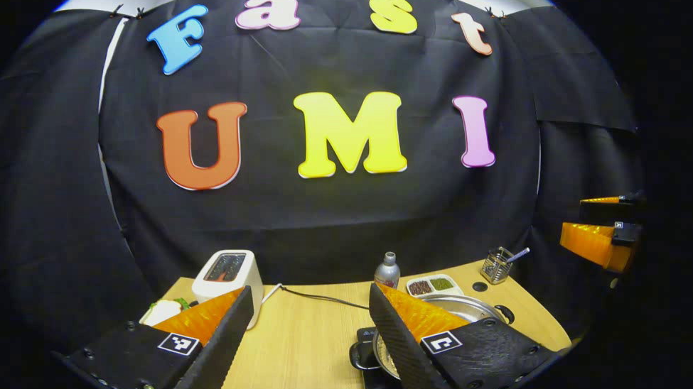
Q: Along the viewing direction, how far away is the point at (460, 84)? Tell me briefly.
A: The point at (460, 84) lies at roughly 27.3 inches from the camera.
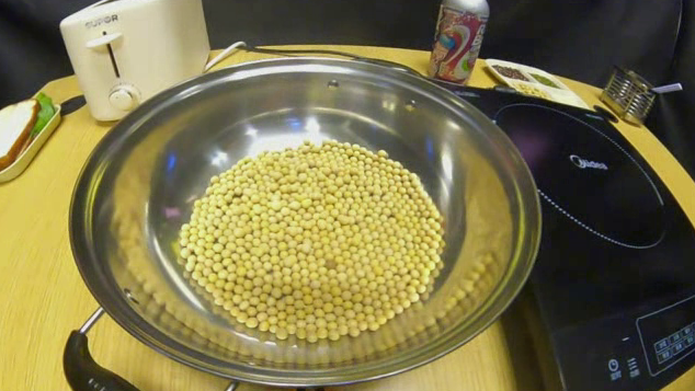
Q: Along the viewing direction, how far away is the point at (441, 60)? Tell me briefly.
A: The point at (441, 60) lies at roughly 16.2 inches from the camera.
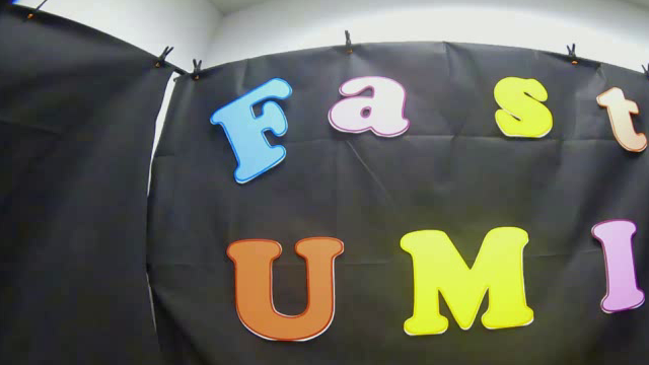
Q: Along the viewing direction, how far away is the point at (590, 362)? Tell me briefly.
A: The point at (590, 362) lies at roughly 20.2 inches from the camera.
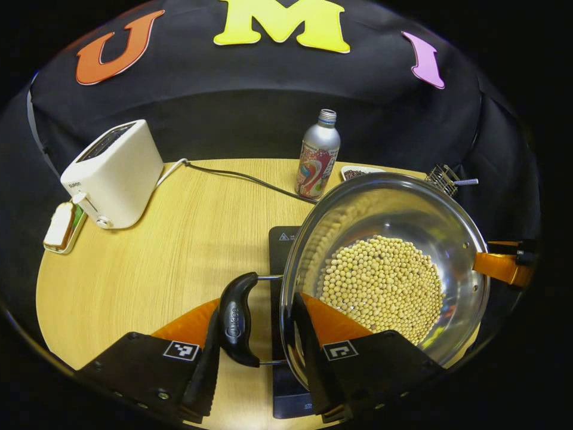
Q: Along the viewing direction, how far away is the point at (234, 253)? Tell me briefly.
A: The point at (234, 253) lies at roughly 10.8 inches from the camera.
